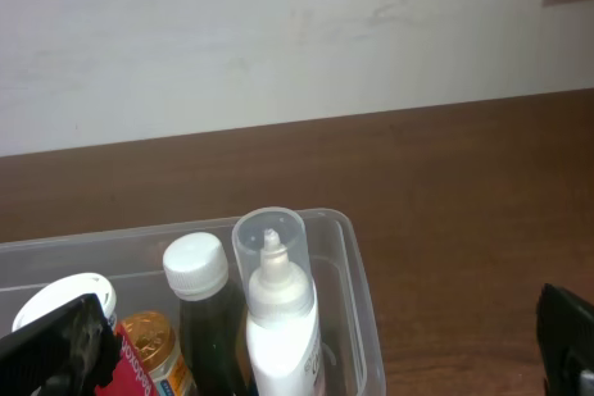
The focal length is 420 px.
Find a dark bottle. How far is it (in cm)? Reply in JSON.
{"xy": [195, 263], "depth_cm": 19.9}
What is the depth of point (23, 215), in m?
0.481
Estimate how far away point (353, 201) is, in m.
0.431
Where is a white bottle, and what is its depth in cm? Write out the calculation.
Pixel: (280, 291)
Endpoints: (249, 307), (315, 299)
Size in pixels = √((315 - 249)² + (307 - 299)²) = 66 px
True size ≈ 2.9 cm
Distance = focal length · true size / size in pixels = 420 · 2.9 / 66 = 18.5 cm
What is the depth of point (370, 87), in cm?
61.0
